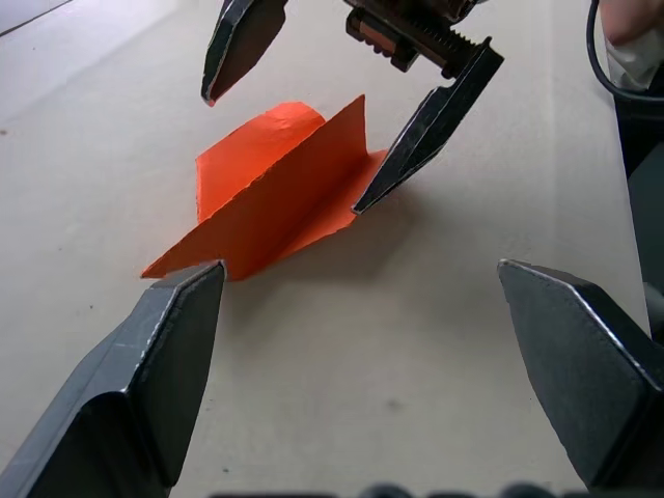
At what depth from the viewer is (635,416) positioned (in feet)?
0.197

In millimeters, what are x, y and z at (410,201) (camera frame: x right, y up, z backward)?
(43, 25, -223)

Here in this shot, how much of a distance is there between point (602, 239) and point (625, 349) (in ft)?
0.642

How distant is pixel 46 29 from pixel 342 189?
9.52 inches

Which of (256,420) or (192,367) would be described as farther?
(256,420)

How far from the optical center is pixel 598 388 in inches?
2.66

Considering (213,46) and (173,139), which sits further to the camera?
(173,139)

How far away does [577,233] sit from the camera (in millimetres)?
226

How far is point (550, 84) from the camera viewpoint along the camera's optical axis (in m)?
0.323

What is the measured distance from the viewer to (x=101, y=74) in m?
0.253

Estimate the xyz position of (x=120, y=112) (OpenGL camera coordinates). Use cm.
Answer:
(-12.2, 7.8, -23.3)

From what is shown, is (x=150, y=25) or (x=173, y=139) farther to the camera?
(x=150, y=25)

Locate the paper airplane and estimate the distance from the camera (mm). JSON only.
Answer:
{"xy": [275, 191], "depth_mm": 171}

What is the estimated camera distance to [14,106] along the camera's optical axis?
0.736 ft

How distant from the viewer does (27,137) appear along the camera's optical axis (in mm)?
212

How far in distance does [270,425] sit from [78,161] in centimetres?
16.4

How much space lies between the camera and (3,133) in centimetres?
21.1

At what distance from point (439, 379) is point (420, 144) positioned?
0.307ft
